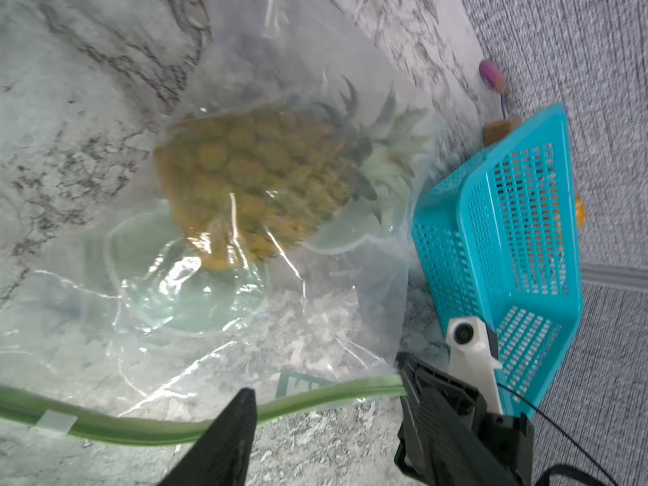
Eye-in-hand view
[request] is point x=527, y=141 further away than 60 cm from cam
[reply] No.
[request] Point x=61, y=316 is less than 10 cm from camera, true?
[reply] No.
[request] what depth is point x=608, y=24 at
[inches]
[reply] Its depth is about 14.0 in.
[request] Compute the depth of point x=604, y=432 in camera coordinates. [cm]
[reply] Roughly 55.6 cm.
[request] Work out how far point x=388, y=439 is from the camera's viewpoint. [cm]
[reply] I'd estimate 37.0 cm.
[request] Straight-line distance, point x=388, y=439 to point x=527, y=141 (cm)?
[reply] I'd say 44.3 cm.
